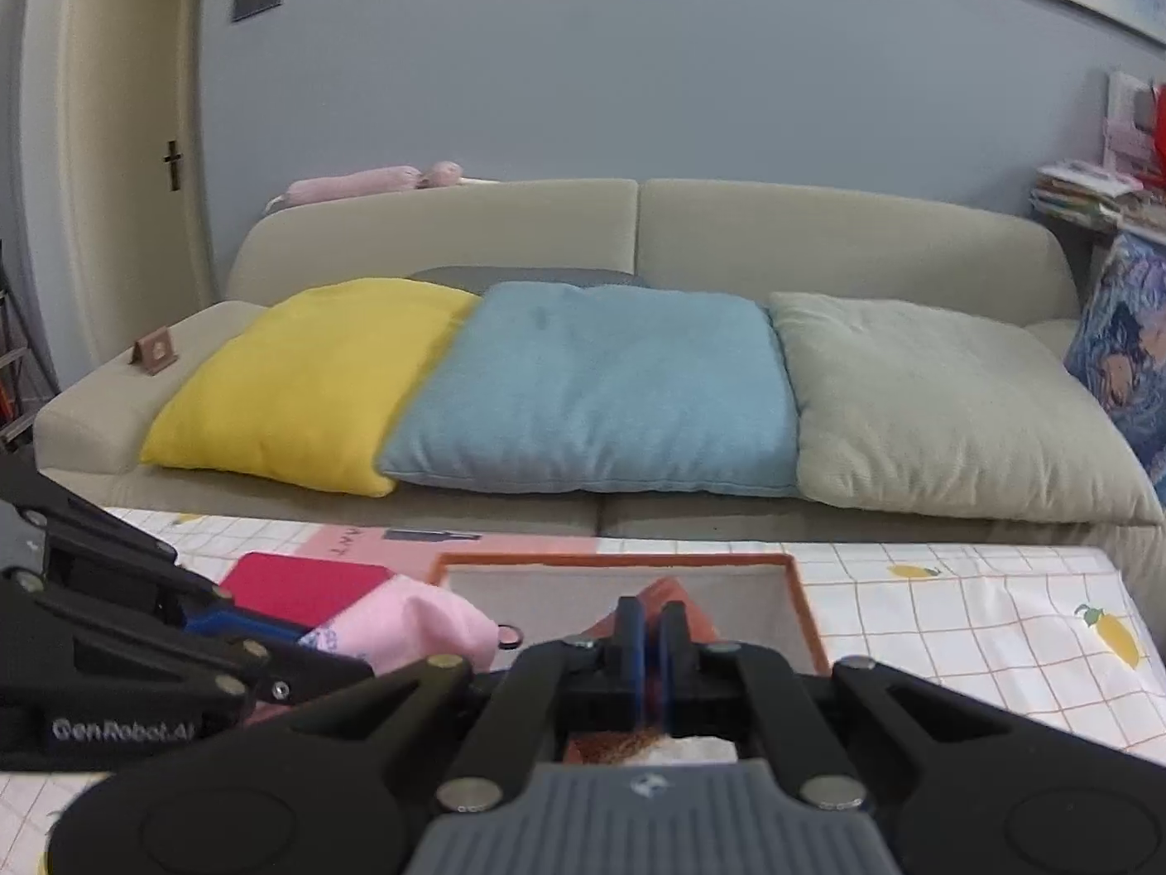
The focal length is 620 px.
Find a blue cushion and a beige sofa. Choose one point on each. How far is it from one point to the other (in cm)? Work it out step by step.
Blue cushion: at (597, 384), depth ≈ 61.7 cm
Beige sofa: at (828, 243), depth ≈ 114.8 cm
Gap in the image plane ≈ 54.6 cm
Depth gap = 114.8 - 61.7 = 53.1 cm
Total distance = √(gap in the image plane² + depth gap²) = √(54.6² + 53.1²) = 76.2 cm
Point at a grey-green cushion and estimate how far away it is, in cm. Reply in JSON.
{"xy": [936, 409], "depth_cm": 57.7}
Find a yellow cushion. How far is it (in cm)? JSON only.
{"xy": [307, 384], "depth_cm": 62.5}
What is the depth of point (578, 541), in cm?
57.0
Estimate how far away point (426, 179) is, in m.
1.268
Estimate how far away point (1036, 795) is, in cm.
4.9
